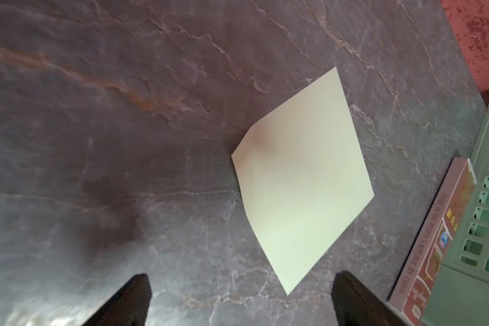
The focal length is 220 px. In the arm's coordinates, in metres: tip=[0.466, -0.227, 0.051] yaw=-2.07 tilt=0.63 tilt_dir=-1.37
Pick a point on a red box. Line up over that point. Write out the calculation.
Red box: at (409, 297)
Spot straight below the gripper: (208, 243)
Error right in the picture ≈ 0.211 m
Error up in the picture ≈ -0.095 m
Picture right, in the arm's axes = (cos(yaw), sin(yaw)) = (cos(-2.07), sin(-2.07)) = (-0.479, -0.878)
Picture up, in the arm's axes = (-sin(yaw), cos(yaw)) = (0.878, -0.479)
Move = error right × picture right + error up × picture up = 0.211 × (-0.479, -0.878) + (-0.095) × (0.878, -0.479) = (-0.184, -0.140) m
Goal = tip + move = (0.466, -0.227) + (-0.184, -0.140) = (0.282, -0.367) m
Distance to move = √((-0.184)² + (-0.140)²) = 0.231 m
Already lined up (within 0.02 m)? 0.231 ≥ 0.02, so no
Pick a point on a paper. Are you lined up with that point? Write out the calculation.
Paper: at (305, 186)
Spot straight below the gripper: (208, 243)
Error right in the picture ≈ 0.077 m
Error up in the picture ≈ 0.026 m
Picture right, in the arm's axes = (cos(yaw), sin(yaw)) = (cos(-2.07), sin(-2.07)) = (-0.479, -0.878)
Picture up, in the arm's axes = (-sin(yaw), cos(yaw)) = (0.878, -0.479)
Move = error right × picture right + error up × picture up = 0.077 × (-0.479, -0.878) + 0.026 × (0.878, -0.479) = (-0.014, -0.080) m
Goal = tip + move = (0.466, -0.227) + (-0.014, -0.080) = (0.452, -0.307) m
Distance to move = √((-0.014)² + (-0.080)²) = 0.081 m
Lined up (within 0.02 m)? 0.081 ≥ 0.02, so no
